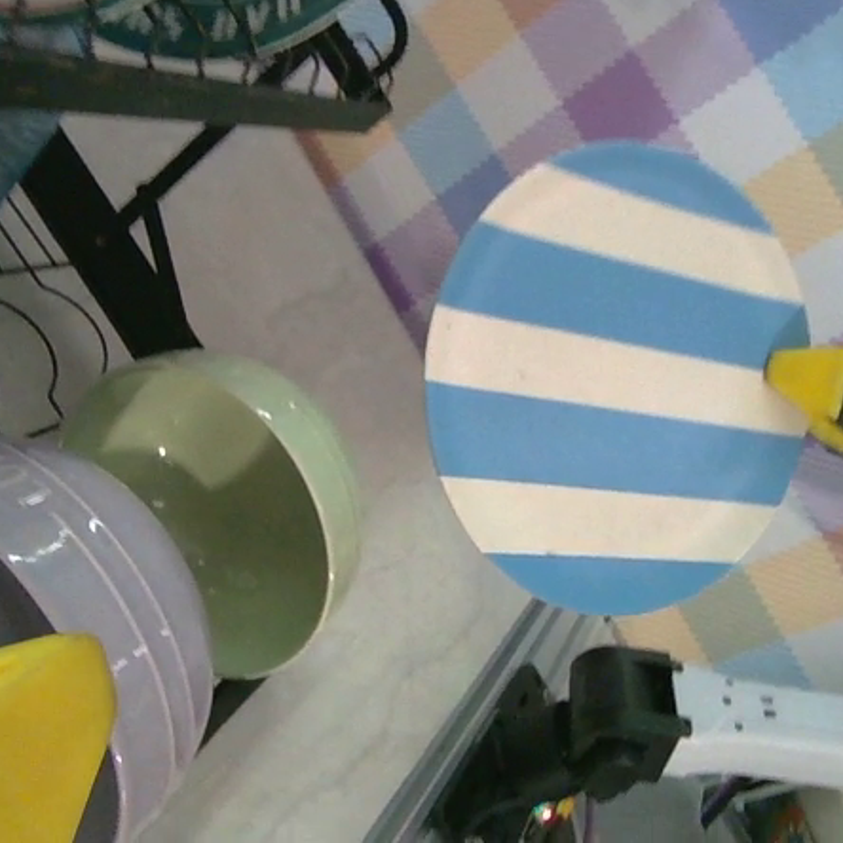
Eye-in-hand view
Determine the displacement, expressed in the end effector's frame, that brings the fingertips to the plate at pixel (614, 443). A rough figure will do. 60 millimeters to the right, then 90 millimeters down, then 212 millimeters forward
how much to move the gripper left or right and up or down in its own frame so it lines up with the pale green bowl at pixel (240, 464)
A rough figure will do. 122 millimeters to the left, then 132 millimeters down
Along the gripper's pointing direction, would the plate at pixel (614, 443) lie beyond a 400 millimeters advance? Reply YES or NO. NO
